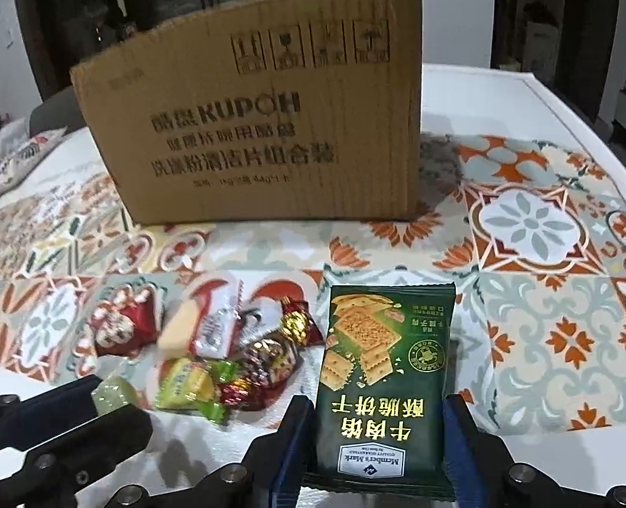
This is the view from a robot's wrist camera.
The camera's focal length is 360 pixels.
Operator: Looking at this photo, is pixel (597,490) farther from the camera than pixel (570,24)?
Options: Yes | No
Robot: No
Operator: Along the viewing direction, how far away is pixel (263,397)?
Options: 10.9 inches | 6.3 inches | 3.7 inches | 2.1 inches
Robot: 6.3 inches
Operator: Calculate the distance from pixel (602,128) to the dark green cracker packet at (383,372).
Options: 153.2 inches | 77.5 inches | 55.1 inches | 108.9 inches
Robot: 108.9 inches
